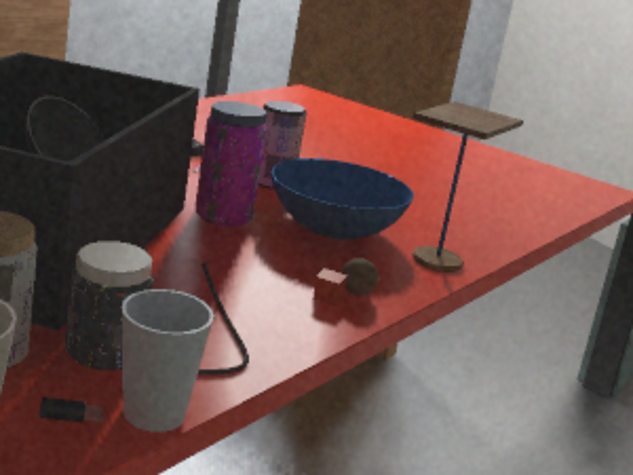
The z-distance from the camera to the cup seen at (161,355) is 727 mm.
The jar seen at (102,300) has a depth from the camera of 798 mm.
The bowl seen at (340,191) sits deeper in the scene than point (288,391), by 440 mm.
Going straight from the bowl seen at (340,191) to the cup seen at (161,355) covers 641 mm.
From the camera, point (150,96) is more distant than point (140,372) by 435 mm.
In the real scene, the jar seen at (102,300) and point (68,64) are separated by 499 mm, point to point.
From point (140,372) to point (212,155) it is 477 mm.
